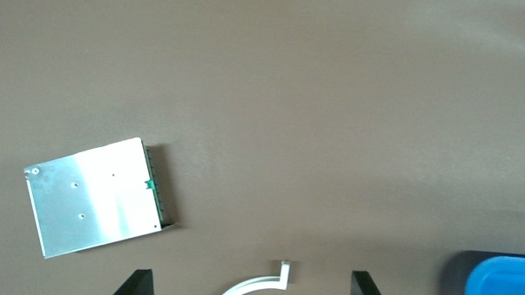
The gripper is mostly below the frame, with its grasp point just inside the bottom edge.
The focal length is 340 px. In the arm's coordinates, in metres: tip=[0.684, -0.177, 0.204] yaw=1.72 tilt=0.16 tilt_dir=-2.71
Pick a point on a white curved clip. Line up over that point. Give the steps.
White curved clip: pixel (263, 283)
Going straight down, the gripper lands at: (273, 230)
Offset right in the image ≈ -0.010 m
Offset up in the image ≈ -0.051 m
Image right, in the arm's axes = (cos(yaw), sin(yaw)) = (cos(1.72), sin(1.72)) = (-0.149, 0.989)
Image up, in the arm's axes = (-sin(yaw), cos(yaw)) = (-0.989, -0.149)
Move = offset right × image right + offset up × image up = -0.010 × (-0.149, 0.989) + (-0.051) × (-0.989, -0.149) = (0.052, -0.002) m
Target = tip + move = (0.684, -0.177) + (0.052, -0.002) = (0.736, -0.179) m
Distance to move = √(0.052² + (-0.002)²) = 0.052 m
Already lined up (within 0.02 m)? 0.052 ≥ 0.02, so no
